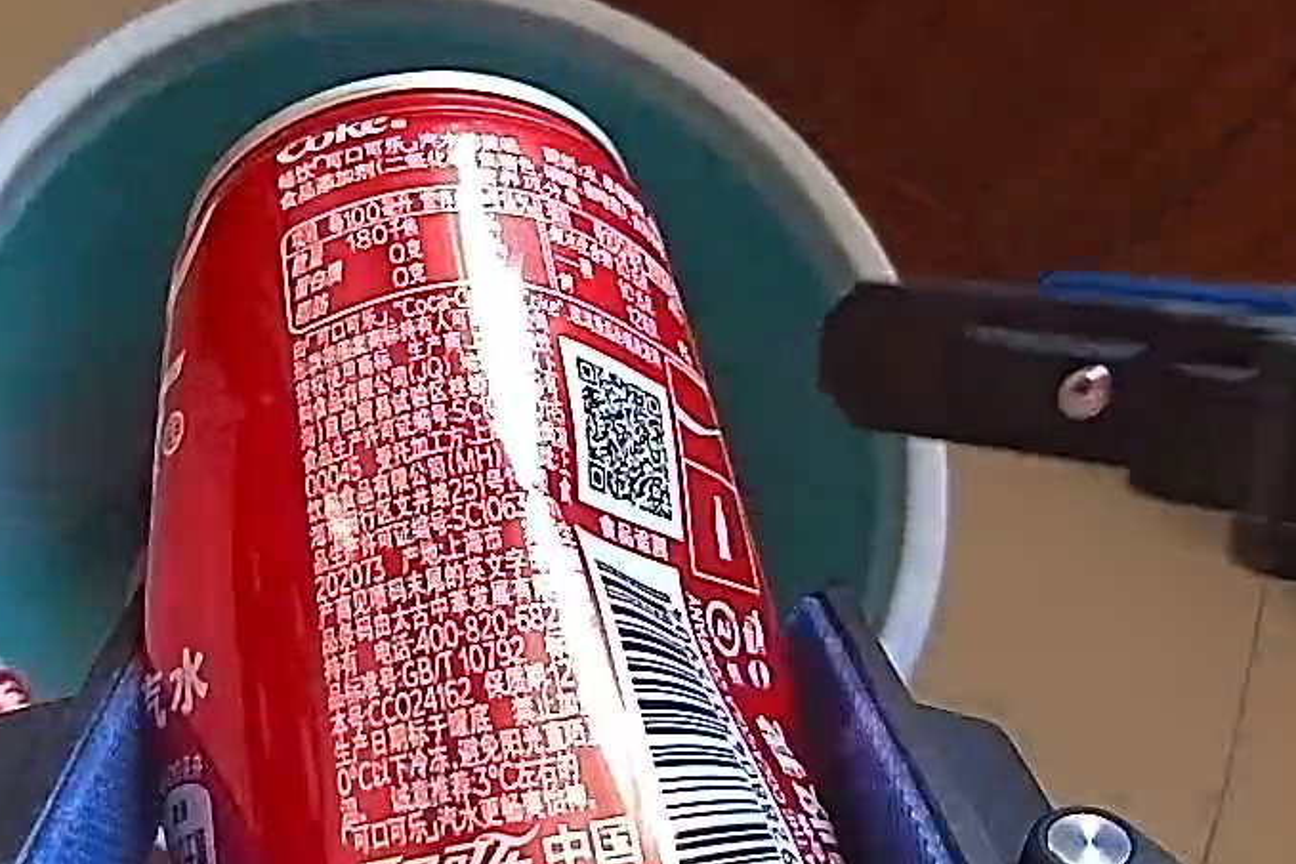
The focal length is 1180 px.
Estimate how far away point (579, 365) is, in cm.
10.3
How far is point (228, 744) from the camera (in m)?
0.089
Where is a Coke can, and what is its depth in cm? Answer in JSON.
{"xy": [502, 609], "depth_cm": 8.7}
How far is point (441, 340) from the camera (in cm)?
10.2
